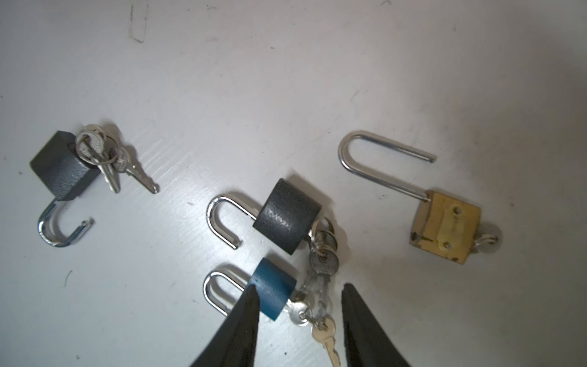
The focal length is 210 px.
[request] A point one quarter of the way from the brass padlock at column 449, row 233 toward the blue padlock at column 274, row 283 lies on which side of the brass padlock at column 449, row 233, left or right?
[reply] Left
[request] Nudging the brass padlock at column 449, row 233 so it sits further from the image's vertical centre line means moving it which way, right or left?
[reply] Right
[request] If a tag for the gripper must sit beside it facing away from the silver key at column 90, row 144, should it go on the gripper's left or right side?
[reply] Right
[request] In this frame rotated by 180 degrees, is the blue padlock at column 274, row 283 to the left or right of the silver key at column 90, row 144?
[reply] Left
